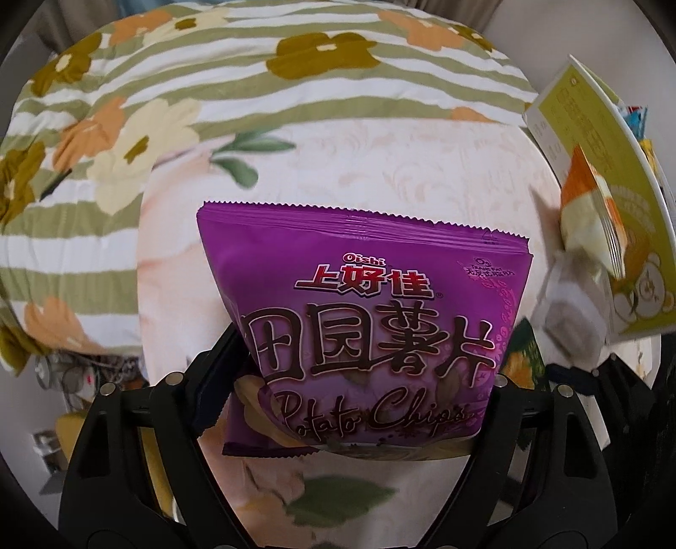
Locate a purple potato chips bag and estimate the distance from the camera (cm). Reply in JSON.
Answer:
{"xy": [372, 320], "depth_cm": 6.5}

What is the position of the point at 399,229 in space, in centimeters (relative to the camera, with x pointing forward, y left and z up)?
(8.2, -2.0, 0.9)

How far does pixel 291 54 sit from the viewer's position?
446mm

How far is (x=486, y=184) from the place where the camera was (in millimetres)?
186

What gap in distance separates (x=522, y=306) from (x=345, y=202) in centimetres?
15.2

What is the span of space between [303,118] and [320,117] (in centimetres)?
2.8

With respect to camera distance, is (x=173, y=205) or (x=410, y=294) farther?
(x=173, y=205)

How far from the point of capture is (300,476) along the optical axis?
108mm

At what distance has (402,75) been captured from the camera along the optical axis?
0.464 meters

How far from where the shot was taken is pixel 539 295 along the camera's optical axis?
6.36 inches

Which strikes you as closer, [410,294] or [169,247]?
[410,294]

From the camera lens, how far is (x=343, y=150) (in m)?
0.174

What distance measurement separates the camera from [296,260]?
73 millimetres

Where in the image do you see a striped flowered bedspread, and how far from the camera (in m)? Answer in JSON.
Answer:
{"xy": [211, 84], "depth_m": 0.405}

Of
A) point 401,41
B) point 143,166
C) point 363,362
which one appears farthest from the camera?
point 401,41

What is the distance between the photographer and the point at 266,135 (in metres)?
0.176

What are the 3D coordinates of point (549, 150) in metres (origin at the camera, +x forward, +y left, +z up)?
(0.207, -0.244, 0.124)

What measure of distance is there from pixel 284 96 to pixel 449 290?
0.481m

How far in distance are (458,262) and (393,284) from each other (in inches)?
0.91
